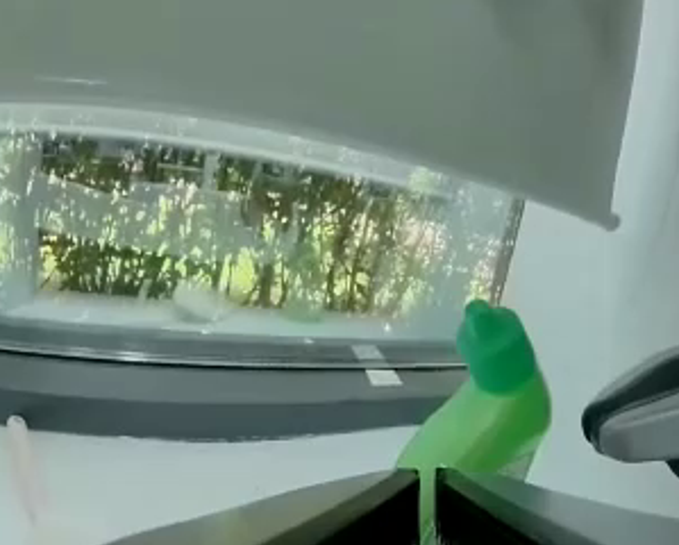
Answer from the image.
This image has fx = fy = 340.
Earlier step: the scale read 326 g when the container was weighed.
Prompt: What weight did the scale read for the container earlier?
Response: The scale read 326 g.

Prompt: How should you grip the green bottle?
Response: Close the jaws gently around its body, keeping it steady and avoiding a hard squeeze.

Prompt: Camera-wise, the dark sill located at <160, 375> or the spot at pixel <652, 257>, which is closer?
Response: Pretty sure it's the spot at pixel <652, 257>.

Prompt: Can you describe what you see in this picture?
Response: A green bottle with a darker green cap stands in front of my gripper on a white surface, beside a window with a partly lowered blind and leafy plants outside.

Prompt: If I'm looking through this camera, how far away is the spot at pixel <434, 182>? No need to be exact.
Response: About 52 centimetres.

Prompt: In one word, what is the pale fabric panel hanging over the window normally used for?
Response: Shading

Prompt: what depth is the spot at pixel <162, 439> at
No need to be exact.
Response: It's roughly 34 centimetres from the lens.

